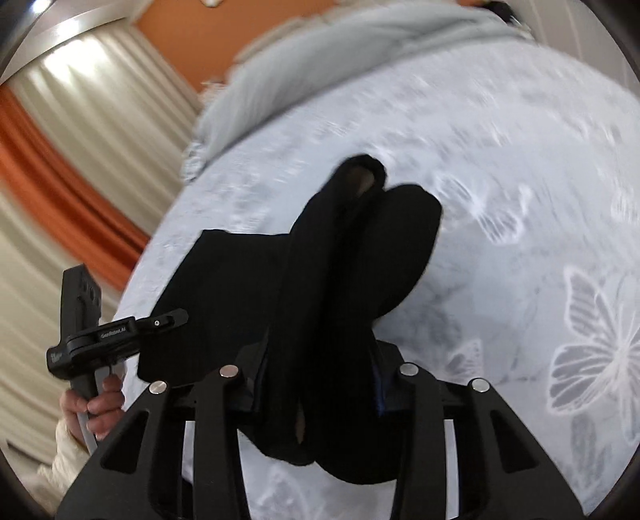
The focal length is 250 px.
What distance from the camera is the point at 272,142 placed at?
2.150 feet

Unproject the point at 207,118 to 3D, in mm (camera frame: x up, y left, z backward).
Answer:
(646, 502, -899)

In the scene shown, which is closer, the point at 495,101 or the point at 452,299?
the point at 452,299

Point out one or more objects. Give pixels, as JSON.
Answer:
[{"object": "pants", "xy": [224, 288]}]

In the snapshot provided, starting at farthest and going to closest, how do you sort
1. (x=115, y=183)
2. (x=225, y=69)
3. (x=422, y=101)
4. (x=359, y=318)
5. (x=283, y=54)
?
(x=225, y=69) → (x=115, y=183) → (x=283, y=54) → (x=422, y=101) → (x=359, y=318)

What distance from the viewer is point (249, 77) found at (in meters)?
0.747

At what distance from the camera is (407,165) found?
0.934ft

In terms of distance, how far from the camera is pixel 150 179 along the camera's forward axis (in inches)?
56.15

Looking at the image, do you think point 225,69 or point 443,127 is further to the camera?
point 225,69

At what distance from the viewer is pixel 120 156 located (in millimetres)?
1197

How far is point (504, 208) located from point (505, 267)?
0.066 m

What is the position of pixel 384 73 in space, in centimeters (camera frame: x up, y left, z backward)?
(61.0, -21.5, -61.0)

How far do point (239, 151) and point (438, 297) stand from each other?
868mm

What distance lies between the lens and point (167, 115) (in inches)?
60.68

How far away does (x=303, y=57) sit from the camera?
66.4 centimetres

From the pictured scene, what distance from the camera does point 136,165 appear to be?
132.1 cm

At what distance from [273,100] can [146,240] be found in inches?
48.02

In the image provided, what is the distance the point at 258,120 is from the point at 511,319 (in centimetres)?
104.2
